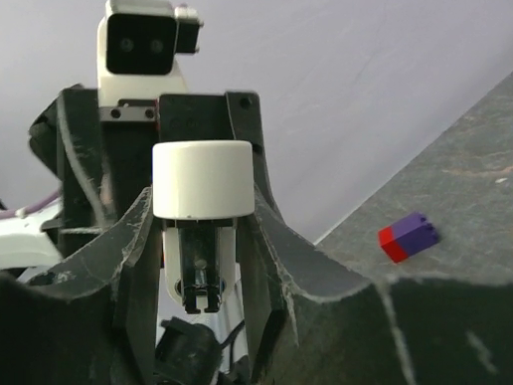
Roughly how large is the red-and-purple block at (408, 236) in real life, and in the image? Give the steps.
Real span: about 6.4 cm
Edges: (383, 249), (432, 224)
Apparent span = sqrt((432 - 383)^2 + (249 - 224)^2) = 55 px
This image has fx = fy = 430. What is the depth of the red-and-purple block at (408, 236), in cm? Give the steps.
Distance = focal length * real span / apparent span = 430 * 6.4 / 55 = 50.0 cm
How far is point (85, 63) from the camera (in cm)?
72.0
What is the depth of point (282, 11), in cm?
72.2
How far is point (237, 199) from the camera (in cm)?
11.4
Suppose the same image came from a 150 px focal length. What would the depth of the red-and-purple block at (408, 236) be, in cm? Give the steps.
Distance = focal length * real span / apparent span = 150 * 6.4 / 55 = 17.5 cm
